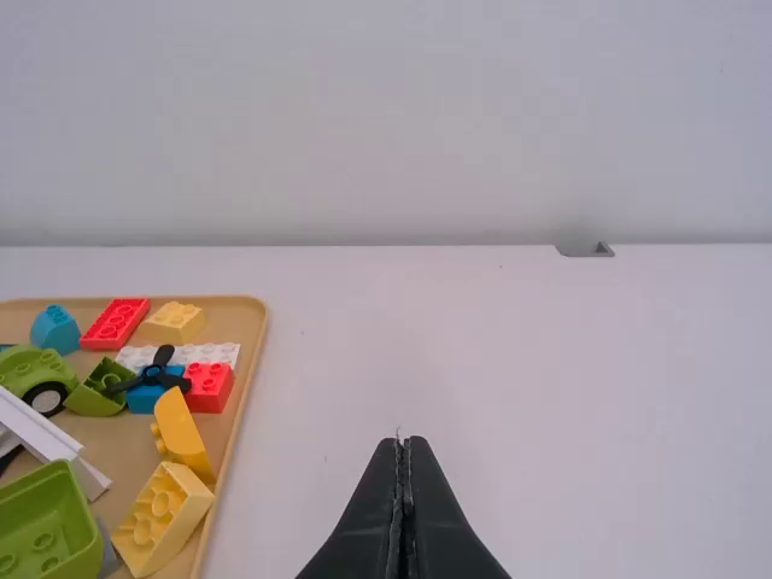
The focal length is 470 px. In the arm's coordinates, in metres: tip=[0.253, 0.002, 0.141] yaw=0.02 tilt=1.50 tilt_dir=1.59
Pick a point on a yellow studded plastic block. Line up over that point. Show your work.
Yellow studded plastic block: at (173, 503)
Where the gripper would land: below the image
Gap right in the image ≈ -0.120 m
Gap up in the image ≈ 0.094 m
Image right, in the arm's axes = (cos(yaw), sin(yaw)) = (cos(0.02), sin(0.02)) = (1.000, 0.020)
Image up, in the arm's axes = (-sin(yaw), cos(yaw)) = (-0.020, 1.000)
Move = gap right × image right + gap up × image up = -0.120 × (1.000, 0.020) + 0.094 × (-0.020, 1.000) = (-0.122, 0.092) m
New position = tip + move = (0.253, 0.002) + (-0.122, 0.092) = (0.131, 0.094) m
Length of the move = √((-0.122)² + 0.092²) = 0.153 m
Already lined up (within 0.02 m)? 0.153 ≥ 0.02, so no
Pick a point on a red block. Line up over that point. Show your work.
Red block: at (122, 316)
Where the gripper would land: below the image
Gap right in the image ≈ -0.247 m
Gap up in the image ≈ 0.288 m
Image right, in the arm's axes = (cos(yaw), sin(yaw)) = (cos(0.02), sin(0.02)) = (1.000, 0.020)
Image up, in the arm's axes = (-sin(yaw), cos(yaw)) = (-0.020, 1.000)
Move = gap right × image right + gap up × image up = -0.247 × (1.000, 0.020) + 0.288 × (-0.020, 1.000) = (-0.253, 0.283) m
New position = tip + move = (0.253, 0.002) + (-0.253, 0.283) = (0.000, 0.285) m
Length of the move = √((-0.253)² + 0.283²) = 0.380 m
Already lined up (within 0.02 m)? 0.380 ≥ 0.02, so no
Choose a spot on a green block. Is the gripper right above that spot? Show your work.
Green block: at (87, 401)
Where the gripper would land: below the image
Gap right in the image ≈ -0.214 m
Gap up in the image ≈ 0.177 m
Image right, in the arm's axes = (cos(yaw), sin(yaw)) = (cos(0.02), sin(0.02)) = (1.000, 0.020)
Image up, in the arm's axes = (-sin(yaw), cos(yaw)) = (-0.020, 1.000)
Move = gap right × image right + gap up × image up = -0.214 × (1.000, 0.020) + 0.177 × (-0.020, 1.000) = (-0.218, 0.173) m
New position = tip + move = (0.253, 0.002) + (-0.218, 0.173) = (0.035, 0.175) m
Length of the move = √((-0.218)² + 0.173²) = 0.278 m
Lined up (within 0.02 m)? 0.278 ≥ 0.02, so no
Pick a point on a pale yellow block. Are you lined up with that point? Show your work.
Pale yellow block: at (175, 325)
Where the gripper would land: below the image
Gap right in the image ≈ -0.190 m
Gap up in the image ≈ 0.269 m
Image right, in the arm's axes = (cos(yaw), sin(yaw)) = (cos(0.02), sin(0.02)) = (1.000, 0.020)
Image up, in the arm's axes = (-sin(yaw), cos(yaw)) = (-0.020, 1.000)
Move = gap right × image right + gap up × image up = -0.190 × (1.000, 0.020) + 0.269 × (-0.020, 1.000) = (-0.195, 0.265) m
New position = tip + move = (0.253, 0.002) + (-0.195, 0.265) = (0.058, 0.267) m
Length of the move = √((-0.195)² + 0.265²) = 0.329 m
Lined up (within 0.02 m)? 0.329 ≥ 0.02, so no
